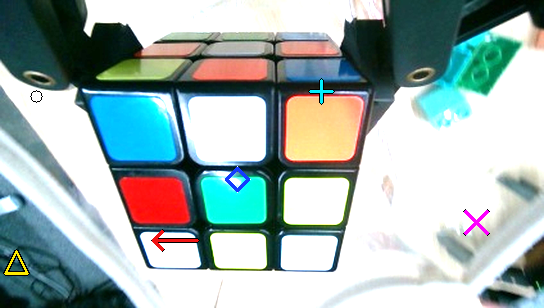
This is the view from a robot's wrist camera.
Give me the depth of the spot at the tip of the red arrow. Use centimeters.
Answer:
8.4
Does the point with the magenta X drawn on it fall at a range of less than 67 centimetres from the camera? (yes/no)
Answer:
yes
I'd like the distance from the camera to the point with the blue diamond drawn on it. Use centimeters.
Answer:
7.3
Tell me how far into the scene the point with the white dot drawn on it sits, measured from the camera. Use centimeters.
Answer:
32.7
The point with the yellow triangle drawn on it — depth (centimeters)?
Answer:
138.5
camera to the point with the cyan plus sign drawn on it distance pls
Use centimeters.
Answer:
6.1
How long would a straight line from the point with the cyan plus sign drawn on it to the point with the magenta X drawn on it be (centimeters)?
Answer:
35.1
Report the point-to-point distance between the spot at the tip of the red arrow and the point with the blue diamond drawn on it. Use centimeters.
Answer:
3.5
